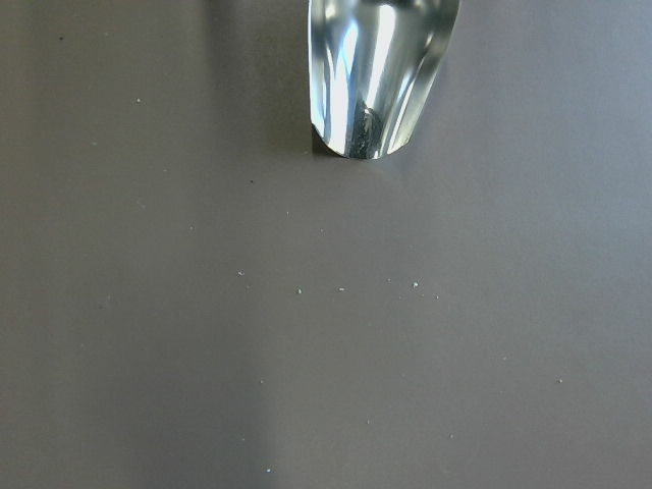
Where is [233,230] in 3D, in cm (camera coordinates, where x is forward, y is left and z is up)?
(32.7, 6.5, 0.8)

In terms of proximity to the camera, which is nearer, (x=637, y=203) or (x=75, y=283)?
(x=75, y=283)

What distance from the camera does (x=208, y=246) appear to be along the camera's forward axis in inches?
12.80

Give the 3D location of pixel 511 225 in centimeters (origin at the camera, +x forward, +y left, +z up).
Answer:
(33.6, -13.2, 1.2)

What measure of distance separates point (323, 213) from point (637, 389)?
0.837 feet

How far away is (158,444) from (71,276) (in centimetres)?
12.7

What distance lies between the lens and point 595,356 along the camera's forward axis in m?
0.333

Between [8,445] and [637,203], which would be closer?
[8,445]

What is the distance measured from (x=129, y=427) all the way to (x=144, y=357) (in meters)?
0.047

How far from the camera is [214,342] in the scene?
1.052 ft

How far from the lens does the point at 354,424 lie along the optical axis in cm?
32.2

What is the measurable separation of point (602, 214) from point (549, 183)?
4.4 centimetres

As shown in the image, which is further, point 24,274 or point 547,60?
point 547,60

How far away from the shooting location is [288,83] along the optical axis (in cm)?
33.6

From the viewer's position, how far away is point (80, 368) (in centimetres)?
31.5

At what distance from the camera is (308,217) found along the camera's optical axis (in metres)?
0.330

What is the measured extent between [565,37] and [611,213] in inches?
5.28

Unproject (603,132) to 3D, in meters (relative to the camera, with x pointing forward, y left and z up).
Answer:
(0.344, -0.202, 0.080)

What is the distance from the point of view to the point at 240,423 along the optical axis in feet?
1.043

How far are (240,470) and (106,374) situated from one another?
0.364ft

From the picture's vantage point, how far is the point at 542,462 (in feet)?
1.069
